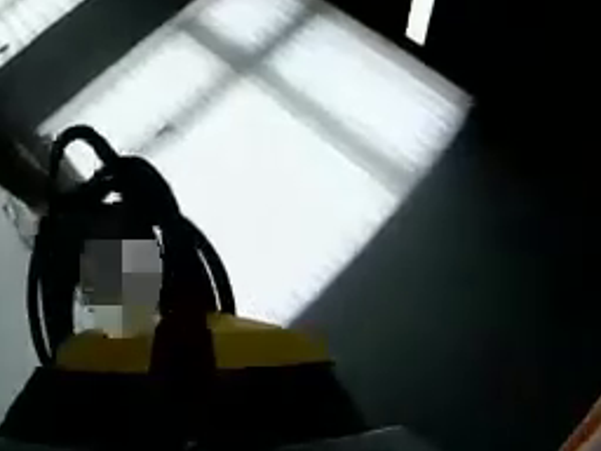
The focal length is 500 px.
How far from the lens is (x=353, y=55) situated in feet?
8.93

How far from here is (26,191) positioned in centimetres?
218.2

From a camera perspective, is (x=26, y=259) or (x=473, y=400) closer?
(x=26, y=259)

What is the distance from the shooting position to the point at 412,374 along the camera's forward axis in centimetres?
212.4

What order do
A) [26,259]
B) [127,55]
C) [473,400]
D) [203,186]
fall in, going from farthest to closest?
1. [127,55]
2. [203,186]
3. [473,400]
4. [26,259]

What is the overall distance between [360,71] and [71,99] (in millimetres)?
1687

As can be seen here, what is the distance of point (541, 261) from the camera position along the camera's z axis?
226.8cm

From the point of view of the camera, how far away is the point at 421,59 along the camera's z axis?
2.70 metres

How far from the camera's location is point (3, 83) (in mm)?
2635

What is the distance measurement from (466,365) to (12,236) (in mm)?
1897

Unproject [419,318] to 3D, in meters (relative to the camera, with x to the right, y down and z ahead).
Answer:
(0.546, 0.436, 2.206)

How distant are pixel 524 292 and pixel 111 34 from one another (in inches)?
109.64

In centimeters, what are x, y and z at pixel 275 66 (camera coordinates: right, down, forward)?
(-12.8, -88.9, 270.4)

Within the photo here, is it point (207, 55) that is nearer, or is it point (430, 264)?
point (430, 264)

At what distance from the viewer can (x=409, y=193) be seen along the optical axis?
7.847 feet

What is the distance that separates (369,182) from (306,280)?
1.901 ft

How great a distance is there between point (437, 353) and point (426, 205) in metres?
0.70

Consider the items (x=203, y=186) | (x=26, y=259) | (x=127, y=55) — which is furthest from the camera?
(x=127, y=55)

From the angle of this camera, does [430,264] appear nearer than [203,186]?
Yes

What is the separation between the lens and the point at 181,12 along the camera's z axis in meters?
2.82

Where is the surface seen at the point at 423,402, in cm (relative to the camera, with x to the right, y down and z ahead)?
(57.1, 80.3, 208.0)

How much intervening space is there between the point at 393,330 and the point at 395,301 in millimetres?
129

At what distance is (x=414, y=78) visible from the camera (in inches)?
104.84
